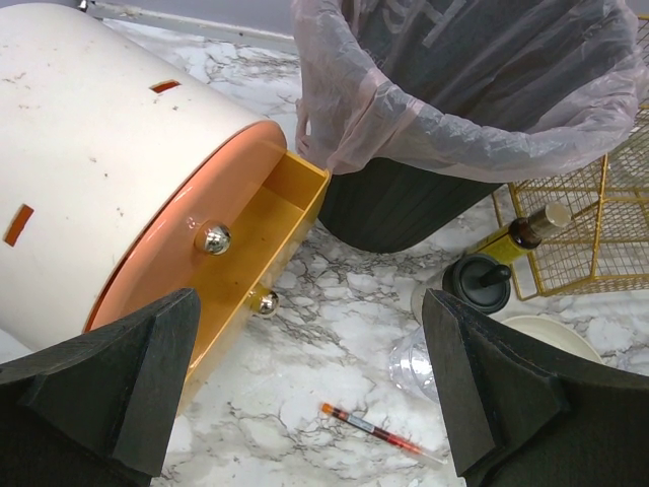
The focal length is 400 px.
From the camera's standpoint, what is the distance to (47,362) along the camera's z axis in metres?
0.079

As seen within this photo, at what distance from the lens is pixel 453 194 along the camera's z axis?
32.5 cm

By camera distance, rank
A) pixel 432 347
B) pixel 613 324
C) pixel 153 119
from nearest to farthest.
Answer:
pixel 432 347, pixel 153 119, pixel 613 324

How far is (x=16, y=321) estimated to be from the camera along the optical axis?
218mm

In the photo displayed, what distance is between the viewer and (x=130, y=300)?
0.209 meters

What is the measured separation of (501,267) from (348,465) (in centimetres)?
25.3

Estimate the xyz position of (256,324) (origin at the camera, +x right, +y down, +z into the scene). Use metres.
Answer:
(-0.080, 0.084, 0.442)

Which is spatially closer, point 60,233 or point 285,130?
point 60,233

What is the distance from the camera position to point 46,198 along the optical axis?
201 mm

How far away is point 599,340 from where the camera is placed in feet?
1.678

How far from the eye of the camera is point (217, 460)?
39.0 cm

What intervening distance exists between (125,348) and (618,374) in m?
0.102

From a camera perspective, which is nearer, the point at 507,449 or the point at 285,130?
the point at 507,449

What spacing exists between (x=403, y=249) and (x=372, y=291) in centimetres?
6.6

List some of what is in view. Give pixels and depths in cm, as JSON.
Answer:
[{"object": "counter", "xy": [254, 406], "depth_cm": 41.3}, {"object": "yellow drawer", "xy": [254, 233], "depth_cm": 37.1}, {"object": "thin red-filled tube", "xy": [377, 430], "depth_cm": 41.9}]

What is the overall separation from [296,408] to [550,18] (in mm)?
440

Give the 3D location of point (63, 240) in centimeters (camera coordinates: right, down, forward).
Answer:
(-13.3, -0.4, 19.8)

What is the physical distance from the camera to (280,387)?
1.390ft
